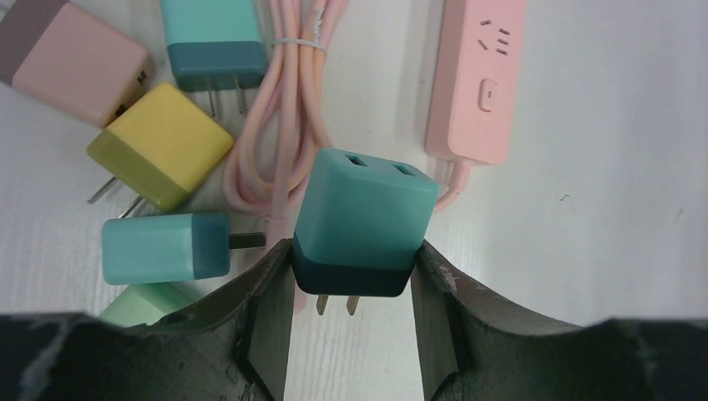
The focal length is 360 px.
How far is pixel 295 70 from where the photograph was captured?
0.175m

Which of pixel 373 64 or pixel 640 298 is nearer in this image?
pixel 373 64

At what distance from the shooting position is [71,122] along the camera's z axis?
6.38 inches

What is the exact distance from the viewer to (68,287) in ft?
0.527

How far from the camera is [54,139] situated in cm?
16.0

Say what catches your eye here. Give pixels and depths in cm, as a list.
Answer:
- teal plug [363,217]: 11.1 cm

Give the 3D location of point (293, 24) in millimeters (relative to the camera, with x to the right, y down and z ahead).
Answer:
(-33, -88, 179)

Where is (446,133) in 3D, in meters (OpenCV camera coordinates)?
(0.048, -0.038, 0.202)

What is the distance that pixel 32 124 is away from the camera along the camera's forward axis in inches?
6.20

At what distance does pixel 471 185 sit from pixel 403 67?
87 mm

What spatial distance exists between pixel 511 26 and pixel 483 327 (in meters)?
0.212

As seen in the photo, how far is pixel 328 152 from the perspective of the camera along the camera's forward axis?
0.113 meters

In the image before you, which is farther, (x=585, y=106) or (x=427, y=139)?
(x=585, y=106)

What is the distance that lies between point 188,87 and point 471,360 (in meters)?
0.169

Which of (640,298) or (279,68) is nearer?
(279,68)

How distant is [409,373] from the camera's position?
219 mm

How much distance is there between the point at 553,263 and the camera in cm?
26.2

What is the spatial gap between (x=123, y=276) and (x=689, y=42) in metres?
0.465
